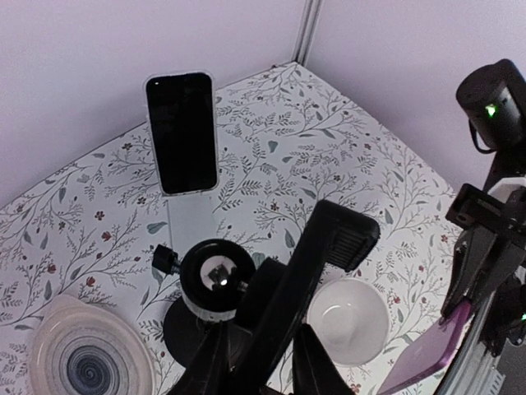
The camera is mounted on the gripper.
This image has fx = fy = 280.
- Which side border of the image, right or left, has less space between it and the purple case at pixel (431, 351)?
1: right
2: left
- 1
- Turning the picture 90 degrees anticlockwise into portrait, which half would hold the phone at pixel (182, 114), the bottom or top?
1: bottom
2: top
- 1
